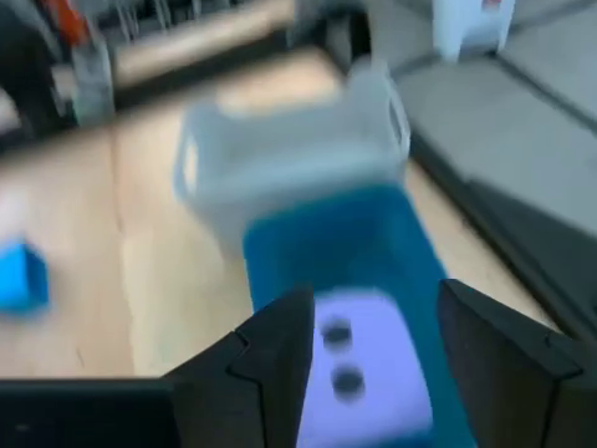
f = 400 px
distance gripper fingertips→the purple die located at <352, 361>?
11.2 centimeters
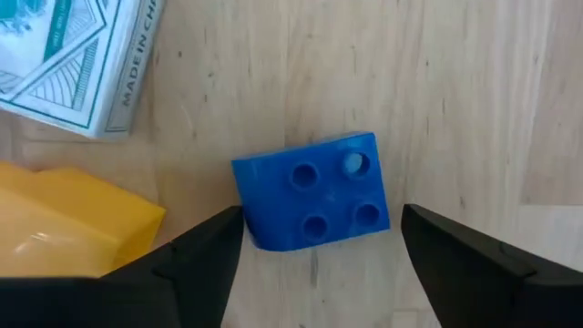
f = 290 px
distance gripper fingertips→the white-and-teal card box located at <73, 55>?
9.2 centimeters
